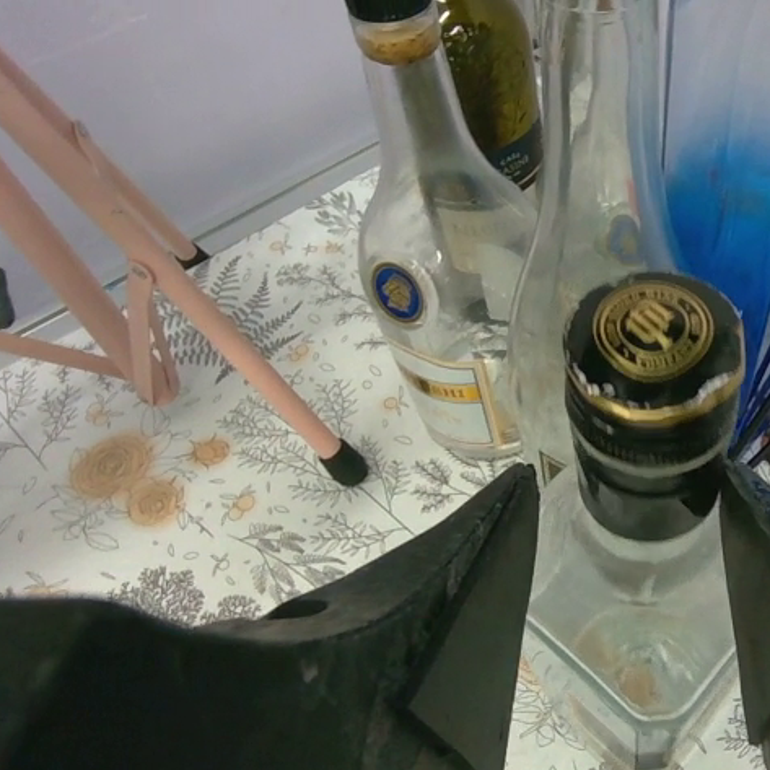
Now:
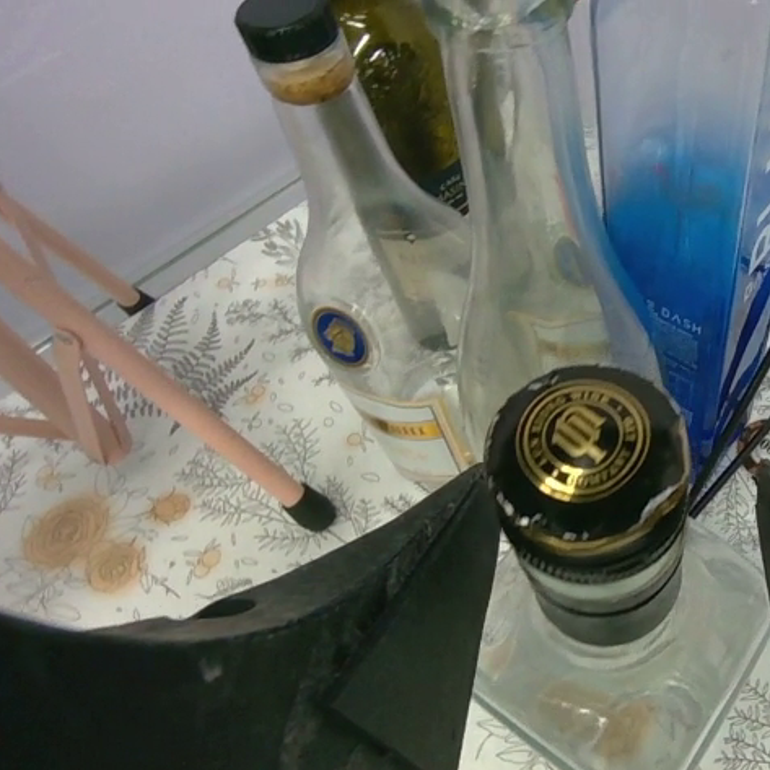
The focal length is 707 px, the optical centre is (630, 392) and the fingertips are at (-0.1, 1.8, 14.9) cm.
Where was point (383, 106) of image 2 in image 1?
[458, 79]
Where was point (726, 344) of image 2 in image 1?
[762, 338]
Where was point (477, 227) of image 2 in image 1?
[546, 190]
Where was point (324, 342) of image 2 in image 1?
[381, 296]
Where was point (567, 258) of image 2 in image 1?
[621, 234]
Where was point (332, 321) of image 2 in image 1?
[392, 276]
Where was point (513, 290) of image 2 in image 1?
[571, 256]
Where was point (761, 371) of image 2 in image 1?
out of view
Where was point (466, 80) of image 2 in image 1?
[559, 40]
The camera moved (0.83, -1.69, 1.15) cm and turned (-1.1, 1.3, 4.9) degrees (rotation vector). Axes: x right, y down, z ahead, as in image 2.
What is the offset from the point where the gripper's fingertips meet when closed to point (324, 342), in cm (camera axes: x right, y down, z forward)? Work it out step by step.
In image 1: (381, 296)
Lens distortion: small
With the camera's turn undone = (381, 296) rotated by (1.1, -1.3, -4.9) degrees = (354, 304)
Shift in y = 304 - 342 = -38 px
Pixels from centre = 304 - 392 = -88 px
Depth = (focal length * move down - pixels from centre * move ahead) / shift = (707 * (-1.69) - (-88) * 1.15) / (-38) = (-1194.83 - (-101.2)) / (-38) = -1093.63 / (-38) = 28.8 cm
Right of the camera = (x - centre x) * depth / focal length = (324 - 630) * 28.8 / 707 = -12.5 cm
Down from the camera = (y - centre y) * depth / focal length = (342 - 392) * 28.8 / 707 = -2.0 cm
From the fingertips = (right, down, depth) - fingertips = (-12.5, -2.0, 28.8) - (-0.1, 1.8, 14.9) = (-12.4, -3.8, 13.9) cm
Is that point where the fingertips would close? no
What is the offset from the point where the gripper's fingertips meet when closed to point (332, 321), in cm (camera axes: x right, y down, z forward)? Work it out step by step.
In image 1: (392, 276)
Lens distortion: small
With the camera's turn undone = (392, 276) rotated by (1.1, -1.3, -4.9) degrees = (363, 283)
Shift in y = 283 - 321 = -38 px
Pixels from centre = 283 - 392 = -109 px
Depth = (focal length * move down - pixels from centre * move ahead) / shift = (707 * (-1.69) - (-109) * 1.15) / (-38) = (-1194.83 - (-125.35)) / (-38) = -1069.48 / (-38) = 28.1 cm
Right of the camera = (x - centre x) * depth / focal length = (332 - 630) * 28.1 / 707 = -11.8 cm
Down from the camera = (y - centre y) * depth / focal length = (321 - 392) * 28.1 / 707 = -2.8 cm
From the fingertips = (right, down, depth) - fingertips = (-11.8, -2.8, 28.1) - (-0.1, 1.8, 14.9) = (-11.7, -4.6, 13.2) cm
Is that point where the fingertips would close? no
